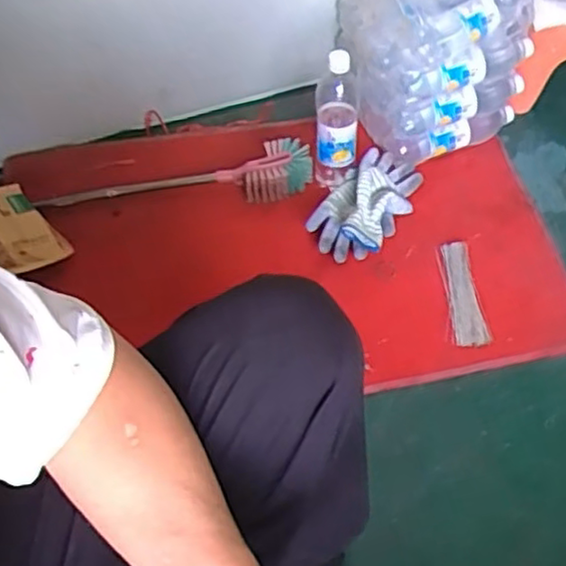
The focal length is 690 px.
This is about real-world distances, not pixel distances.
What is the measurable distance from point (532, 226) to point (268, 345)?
78.2cm

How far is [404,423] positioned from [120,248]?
1.840 feet

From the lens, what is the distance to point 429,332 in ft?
3.243

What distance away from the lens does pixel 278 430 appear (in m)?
0.459

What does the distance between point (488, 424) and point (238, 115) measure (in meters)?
0.770

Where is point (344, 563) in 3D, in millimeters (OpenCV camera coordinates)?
(75, 340, 811)

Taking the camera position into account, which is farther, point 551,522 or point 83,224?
point 83,224

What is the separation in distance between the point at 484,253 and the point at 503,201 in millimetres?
105

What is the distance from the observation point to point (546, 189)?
3.815 feet

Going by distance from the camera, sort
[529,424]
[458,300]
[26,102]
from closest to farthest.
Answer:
[529,424]
[458,300]
[26,102]

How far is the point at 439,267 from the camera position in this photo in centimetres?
106.7

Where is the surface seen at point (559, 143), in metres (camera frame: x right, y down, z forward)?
(0.507, -0.255, 1.238)

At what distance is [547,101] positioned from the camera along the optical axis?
1.283 m

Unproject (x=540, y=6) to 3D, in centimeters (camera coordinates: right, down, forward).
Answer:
(44.0, -47.1, 116.9)

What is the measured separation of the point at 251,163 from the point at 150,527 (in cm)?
85.6

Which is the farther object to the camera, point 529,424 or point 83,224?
point 83,224

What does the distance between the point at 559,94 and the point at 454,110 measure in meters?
0.287

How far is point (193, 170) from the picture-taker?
1.220m

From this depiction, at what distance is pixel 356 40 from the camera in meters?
1.245

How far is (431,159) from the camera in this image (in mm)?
1191

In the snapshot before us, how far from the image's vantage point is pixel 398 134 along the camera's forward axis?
3.910 feet

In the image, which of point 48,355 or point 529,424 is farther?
point 529,424

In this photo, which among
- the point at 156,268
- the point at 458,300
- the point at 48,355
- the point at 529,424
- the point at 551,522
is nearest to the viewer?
the point at 48,355
